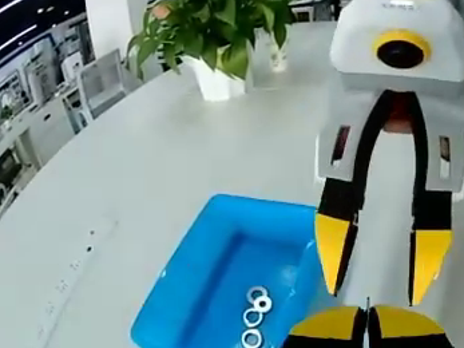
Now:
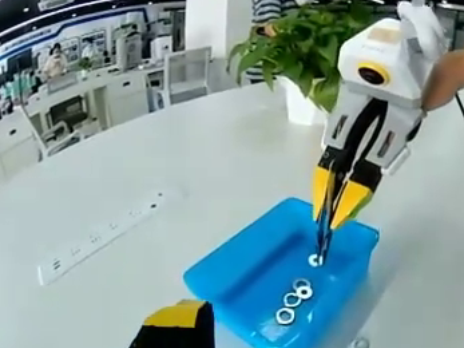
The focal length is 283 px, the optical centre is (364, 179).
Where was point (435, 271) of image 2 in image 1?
[401, 233]
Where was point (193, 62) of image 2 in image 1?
[106, 69]
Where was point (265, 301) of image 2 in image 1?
[225, 329]
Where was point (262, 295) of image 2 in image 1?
[219, 322]
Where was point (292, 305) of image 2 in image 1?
[254, 324]
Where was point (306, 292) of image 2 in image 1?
[265, 303]
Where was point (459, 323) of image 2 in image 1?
[445, 289]
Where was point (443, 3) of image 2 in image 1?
out of view
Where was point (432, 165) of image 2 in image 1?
hidden
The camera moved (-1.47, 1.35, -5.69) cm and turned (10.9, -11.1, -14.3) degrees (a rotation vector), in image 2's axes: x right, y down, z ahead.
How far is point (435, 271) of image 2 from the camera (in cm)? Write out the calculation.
Match in image 1: (401, 233)
Lens distortion: too large to triangulate
Depth ≈ 31.6 cm
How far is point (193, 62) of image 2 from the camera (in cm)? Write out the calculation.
Match in image 1: (106, 69)
Lens distortion: too large to triangulate
Depth ≈ 197.1 cm
